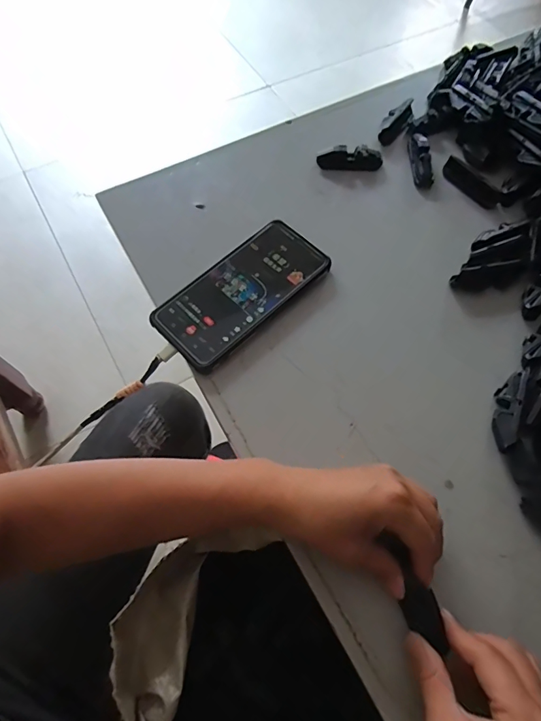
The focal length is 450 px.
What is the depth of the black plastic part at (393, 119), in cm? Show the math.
Edges: (413, 100), (377, 138)
Physical size across the line of sight ≈ 6.1 cm
Apparent size = √((413 - 377)² + (138 - 100)²) = 52 px
Distance from the camera = focal length × physical size / apparent size = 450 × 6.1 / 52 = 52.8 cm
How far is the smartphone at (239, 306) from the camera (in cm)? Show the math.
Edges: (174, 348), (304, 237)
Physical size across the line of sight ≈ 16.2 cm
Apparent size = √((304 - 174)² + (348 - 237)²) = 171 px
Distance from the camera = focal length × physical size / apparent size = 450 × 16.2 / 171 = 42.6 cm
